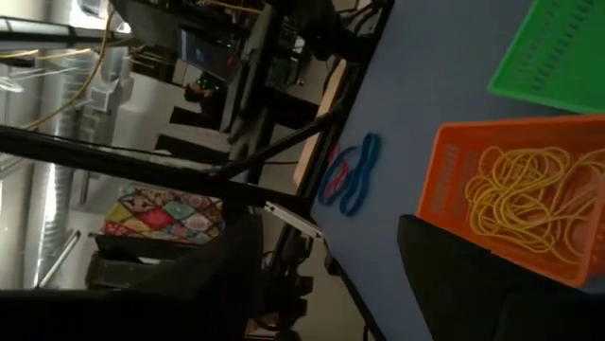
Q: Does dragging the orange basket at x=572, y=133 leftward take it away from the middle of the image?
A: no
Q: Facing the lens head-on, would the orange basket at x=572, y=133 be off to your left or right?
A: left
